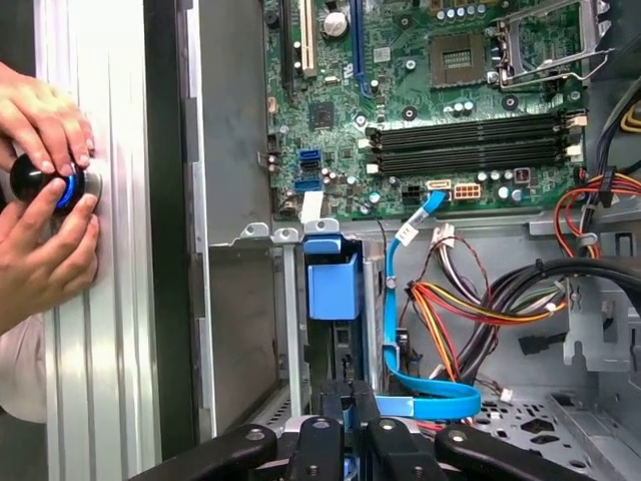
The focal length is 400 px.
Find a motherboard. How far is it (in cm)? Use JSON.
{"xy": [399, 100], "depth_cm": 32.1}
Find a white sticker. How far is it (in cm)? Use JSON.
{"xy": [382, 54], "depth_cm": 32.4}
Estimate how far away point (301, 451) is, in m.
0.097
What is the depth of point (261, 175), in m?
0.335
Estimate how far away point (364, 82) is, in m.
0.321
